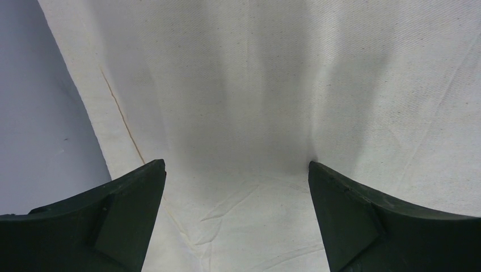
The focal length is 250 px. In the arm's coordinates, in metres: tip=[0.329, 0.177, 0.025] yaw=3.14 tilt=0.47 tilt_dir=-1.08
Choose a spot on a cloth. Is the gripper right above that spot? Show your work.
Cloth: pixel (241, 88)
Going straight down, the gripper lands at: (240, 158)
Gap right in the image ~ 0.002 m
Gap up in the image ~ 0.047 m
Image right, in the arm's axes = (cos(yaw), sin(yaw)) = (cos(3.14), sin(3.14)) = (-1.000, 0.002)
Image up, in the arm's axes = (-sin(yaw), cos(yaw)) = (-0.002, -1.000)
Move = gap right * image right + gap up * image up = 0.002 * (-1.000, 0.002) + 0.047 * (-0.002, -1.000) = (-0.002, -0.047) m
New position = tip + move = (0.329, 0.177) + (-0.002, -0.047) = (0.327, 0.130) m
Distance to move = sqrt((-0.002)**2 + (-0.047)**2) = 0.047 m
Lined up (within 0.02 m)? 0.047 >= 0.02, so no
